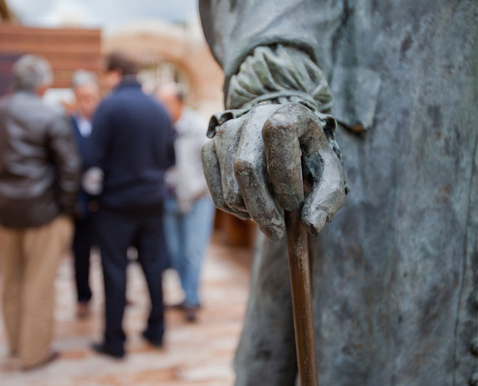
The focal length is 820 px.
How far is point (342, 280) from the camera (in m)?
2.510
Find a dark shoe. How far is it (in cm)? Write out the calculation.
Position in the image: (44, 362)
Opposite edges: (23, 369), (59, 354)
Size in pixels = √((59 - 23)² + (369 - 354)²) = 39 px
Real size ≈ 22.5 cm
Depth = focal length · real size / size in pixels = 820 · 22.5 / 39 = 473.1 cm
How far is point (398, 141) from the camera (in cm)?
249.9
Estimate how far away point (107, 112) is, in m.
4.502
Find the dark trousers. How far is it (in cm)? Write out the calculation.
Position in the image: (117, 263)
Opposite edges: (123, 352), (129, 214)
Size in pixels = √((129 - 123)² + (352 - 214)²) = 138 px
Real size ≈ 78.9 cm
Depth = focal length · real size / size in pixels = 820 · 78.9 / 138 = 468.8 cm
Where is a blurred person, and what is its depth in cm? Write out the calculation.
Position in the image: (130, 195)
Opposite edges: (123, 355), (125, 56)
Size in pixels = √((125 - 123)² + (355 - 56)²) = 299 px
Real size ≈ 167.8 cm
Depth = focal length · real size / size in pixels = 820 · 167.8 / 299 = 460.2 cm
